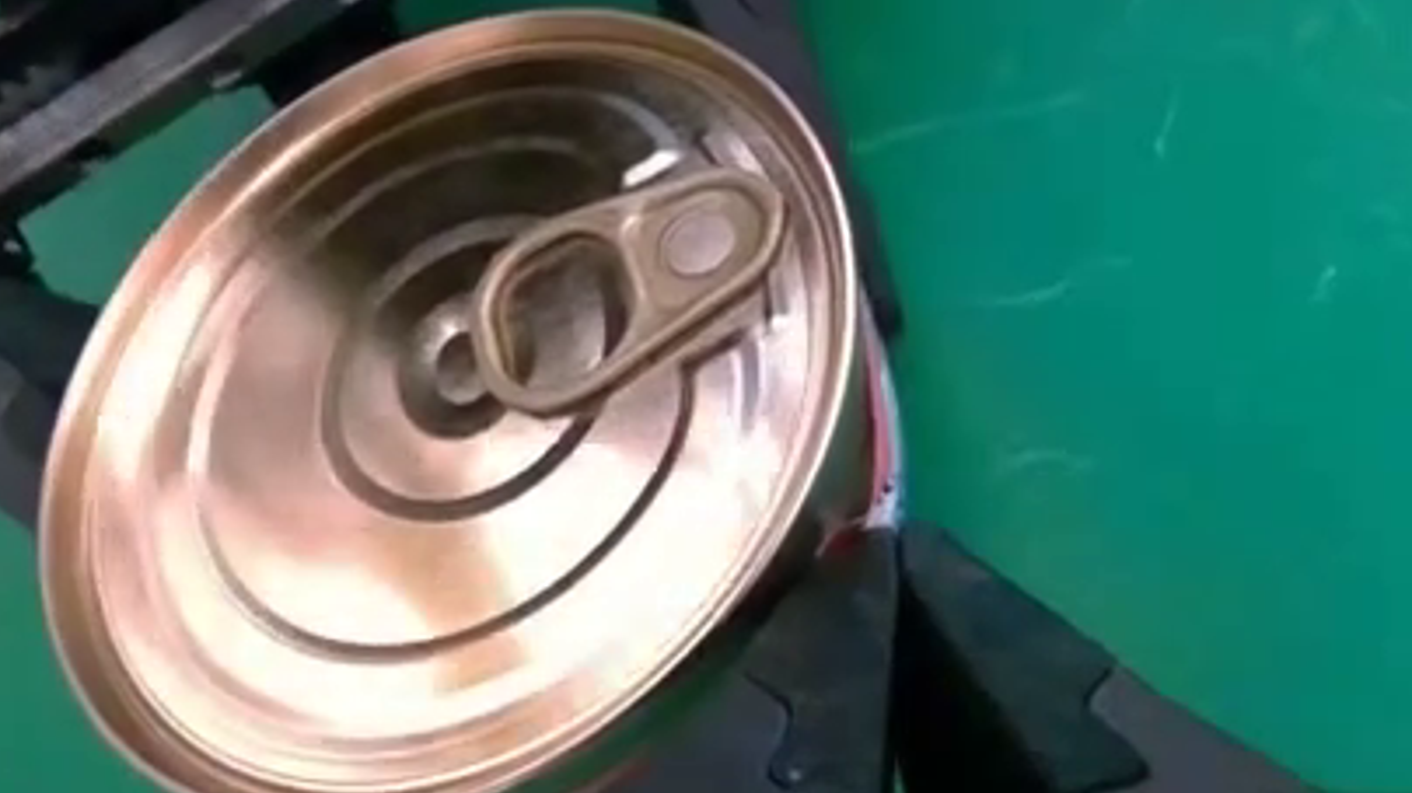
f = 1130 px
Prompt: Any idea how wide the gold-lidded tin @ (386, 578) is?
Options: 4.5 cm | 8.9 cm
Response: 8.9 cm

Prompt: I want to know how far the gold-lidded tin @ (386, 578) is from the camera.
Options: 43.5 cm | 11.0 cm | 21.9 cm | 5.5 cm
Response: 11.0 cm

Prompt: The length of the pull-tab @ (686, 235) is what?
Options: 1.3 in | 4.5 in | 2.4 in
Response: 1.3 in

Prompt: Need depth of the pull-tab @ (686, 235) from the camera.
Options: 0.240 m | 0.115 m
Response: 0.115 m

